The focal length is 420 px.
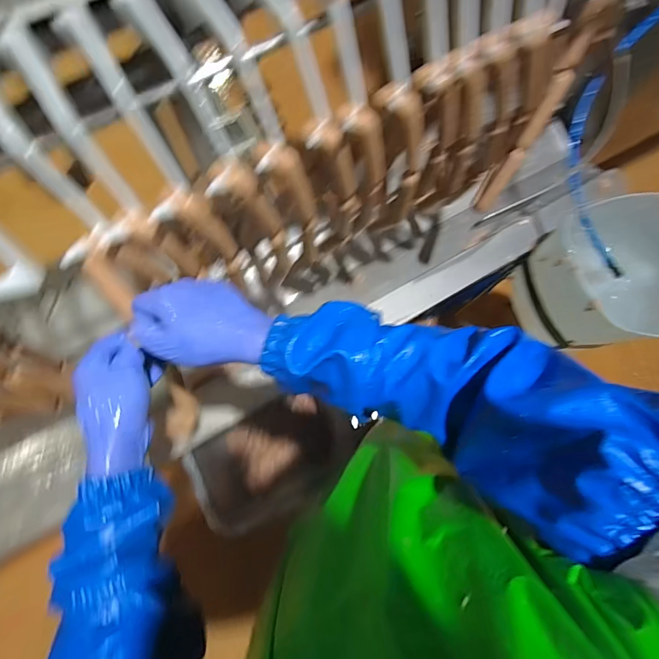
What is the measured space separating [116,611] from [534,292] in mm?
921

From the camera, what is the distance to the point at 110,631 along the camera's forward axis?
0.337 m

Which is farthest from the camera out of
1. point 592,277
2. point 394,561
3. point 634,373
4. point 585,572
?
point 634,373

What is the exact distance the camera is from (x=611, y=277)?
81.2 cm

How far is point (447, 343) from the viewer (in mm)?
350

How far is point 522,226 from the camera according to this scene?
0.937 m

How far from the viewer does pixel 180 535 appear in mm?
1139

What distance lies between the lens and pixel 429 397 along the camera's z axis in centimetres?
34.3

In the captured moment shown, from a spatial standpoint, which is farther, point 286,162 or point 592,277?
point 592,277

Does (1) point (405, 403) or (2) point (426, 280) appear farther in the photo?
(2) point (426, 280)

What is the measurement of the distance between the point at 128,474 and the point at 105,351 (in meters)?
0.122

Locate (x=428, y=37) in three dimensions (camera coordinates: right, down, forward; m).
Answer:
(0.106, -0.307, 0.430)

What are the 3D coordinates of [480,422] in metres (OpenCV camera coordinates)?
(0.116, 0.071, 0.320)

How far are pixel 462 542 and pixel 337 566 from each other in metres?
0.103

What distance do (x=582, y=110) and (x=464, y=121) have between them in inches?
17.80

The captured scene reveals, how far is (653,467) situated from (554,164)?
3.379ft

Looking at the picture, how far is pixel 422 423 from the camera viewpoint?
1.168 ft

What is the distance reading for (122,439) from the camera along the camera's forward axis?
0.382 m

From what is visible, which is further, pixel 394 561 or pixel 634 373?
pixel 634 373

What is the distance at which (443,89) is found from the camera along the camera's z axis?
0.453 metres

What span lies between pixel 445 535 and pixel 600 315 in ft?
2.217

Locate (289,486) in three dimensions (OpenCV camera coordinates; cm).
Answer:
(-10.1, 40.4, 109.8)

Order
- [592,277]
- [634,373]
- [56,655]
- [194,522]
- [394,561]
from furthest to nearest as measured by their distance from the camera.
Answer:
[634,373], [194,522], [592,277], [56,655], [394,561]
